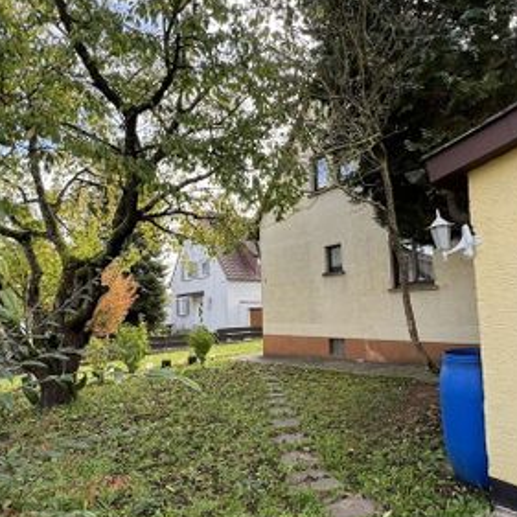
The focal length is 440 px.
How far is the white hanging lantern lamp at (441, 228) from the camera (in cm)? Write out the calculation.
Opposite edges: (438, 209), (438, 251)
Physical size ≈ 37.4 cm
Apparent size = 251 - 209 = 42 px
Distance from the camera = focal length * physical size / apparent size = 440 * 37.4 / 42 = 391.8 cm
